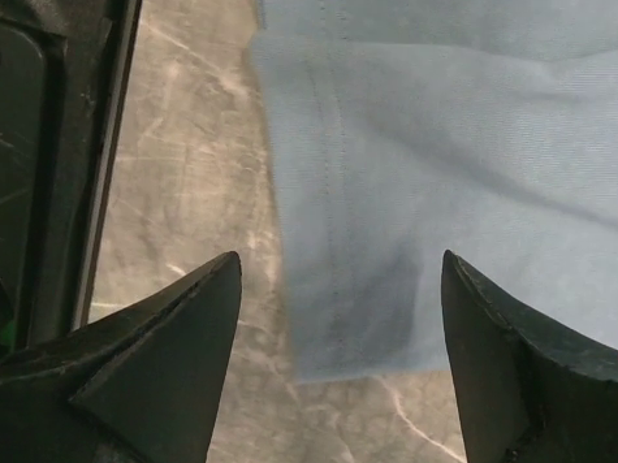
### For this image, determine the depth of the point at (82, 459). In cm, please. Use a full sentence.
In camera coordinates, the point at (82, 459) has a depth of 7.1 cm.

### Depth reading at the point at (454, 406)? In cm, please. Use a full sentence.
The point at (454, 406) has a depth from the camera of 20.3 cm.

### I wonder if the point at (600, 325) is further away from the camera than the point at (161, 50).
Yes.

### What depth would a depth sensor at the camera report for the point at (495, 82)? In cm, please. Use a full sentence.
The depth of the point at (495, 82) is 15.0 cm.

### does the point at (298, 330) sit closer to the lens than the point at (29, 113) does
No.

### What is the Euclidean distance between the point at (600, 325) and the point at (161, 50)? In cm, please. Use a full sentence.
distance from the point at (600, 325) to the point at (161, 50) is roughly 18.0 cm

